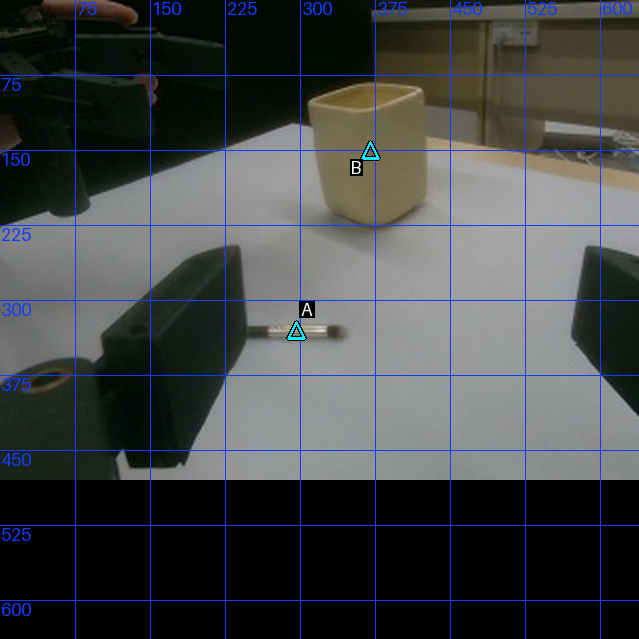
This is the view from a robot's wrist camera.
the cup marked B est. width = 99mm
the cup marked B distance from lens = 356mm
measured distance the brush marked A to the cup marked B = 156mm
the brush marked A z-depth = 294mm
